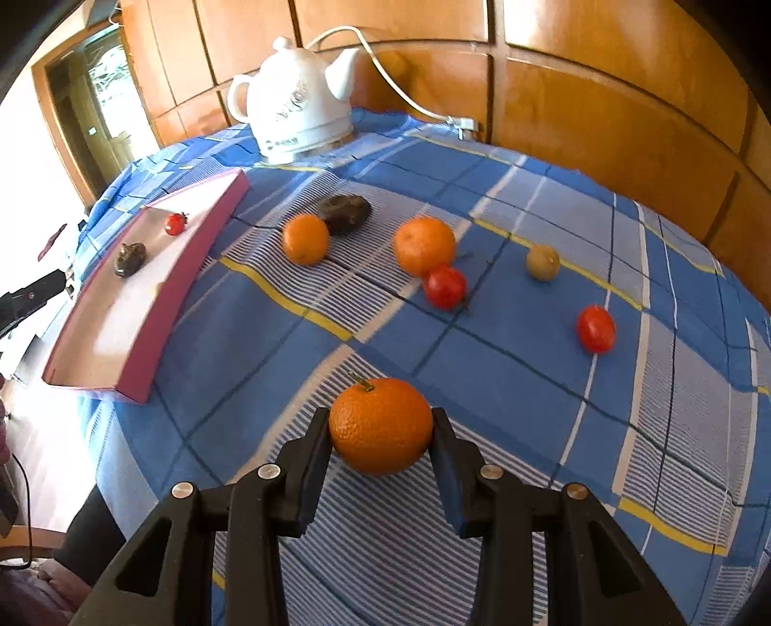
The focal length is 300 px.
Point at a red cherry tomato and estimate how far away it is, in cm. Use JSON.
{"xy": [443, 283], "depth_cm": 16.8}
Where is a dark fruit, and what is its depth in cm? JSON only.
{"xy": [343, 214], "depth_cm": 21.2}
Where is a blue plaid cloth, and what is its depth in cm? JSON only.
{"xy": [384, 570], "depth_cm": 10.0}
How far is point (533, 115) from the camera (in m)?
0.286
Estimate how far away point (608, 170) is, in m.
0.270
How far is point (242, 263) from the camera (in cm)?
21.8
